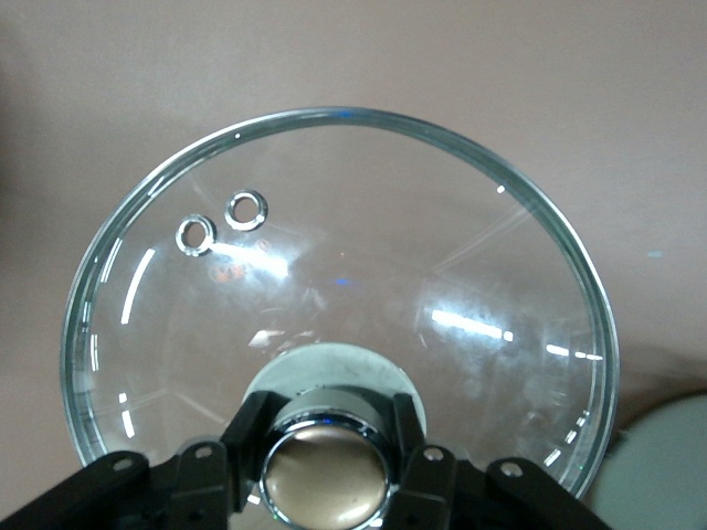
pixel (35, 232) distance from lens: 435 millimetres.
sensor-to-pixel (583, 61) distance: 388 millimetres.
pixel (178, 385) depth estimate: 219 millimetres.
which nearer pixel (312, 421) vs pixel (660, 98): Pixel (312, 421).
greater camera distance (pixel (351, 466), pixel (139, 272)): Pixel (139, 272).
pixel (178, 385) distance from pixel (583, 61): 425 millimetres.
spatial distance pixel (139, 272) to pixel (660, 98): 457 millimetres.
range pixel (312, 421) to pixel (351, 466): 19 millimetres.
